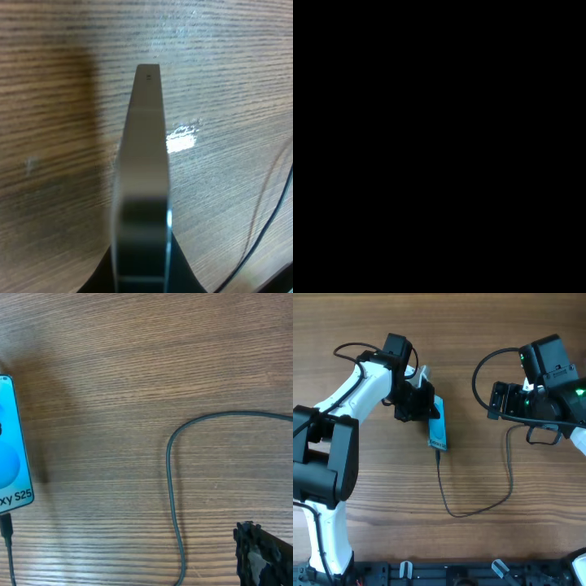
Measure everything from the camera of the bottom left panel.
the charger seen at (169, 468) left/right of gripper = Right
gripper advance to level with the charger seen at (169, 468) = 6.6 inches
